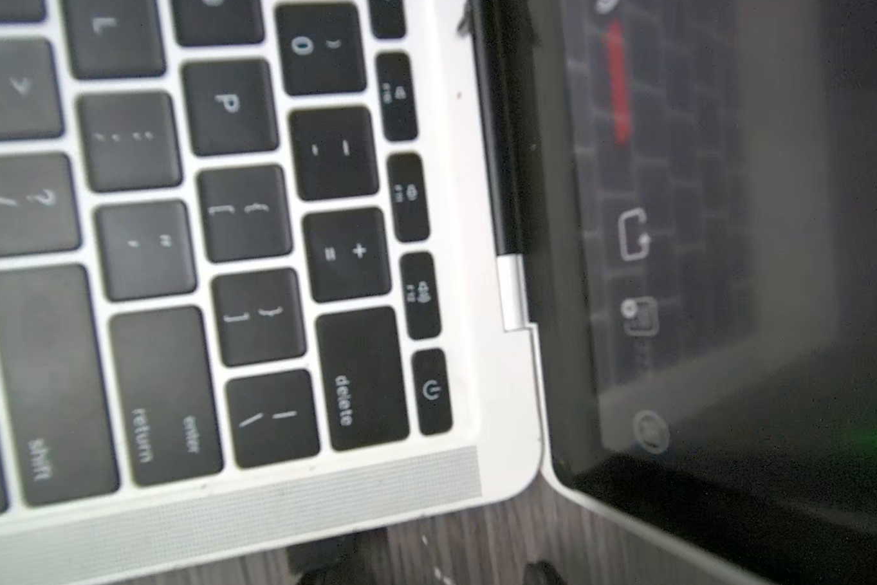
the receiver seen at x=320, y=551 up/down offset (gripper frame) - up: 1.0 cm
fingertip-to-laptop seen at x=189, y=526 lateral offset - left: 5.0 cm
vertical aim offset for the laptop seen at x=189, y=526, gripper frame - up: 1.8 cm
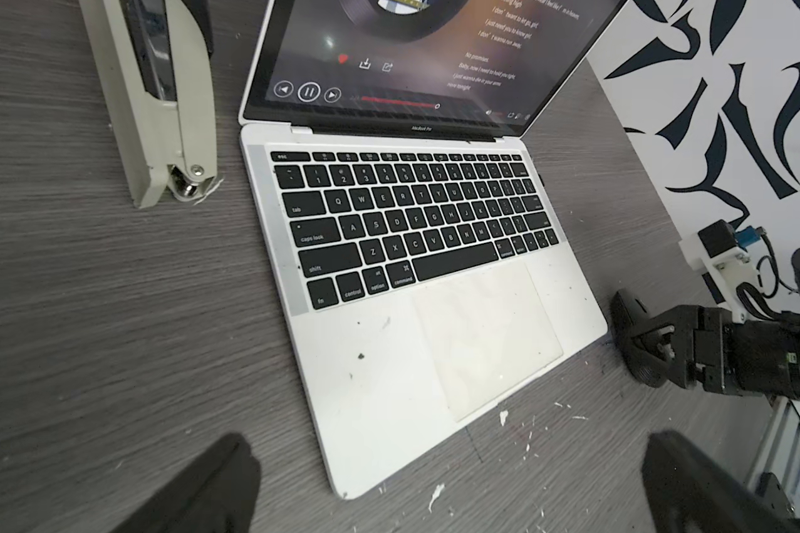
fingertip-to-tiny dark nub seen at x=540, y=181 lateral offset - right: 11.1 cm
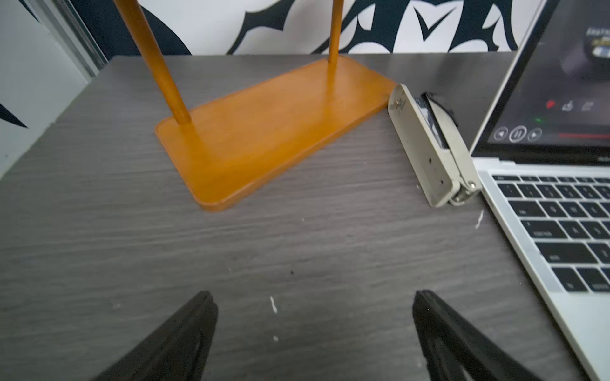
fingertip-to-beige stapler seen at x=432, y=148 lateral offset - right: 11.0 cm
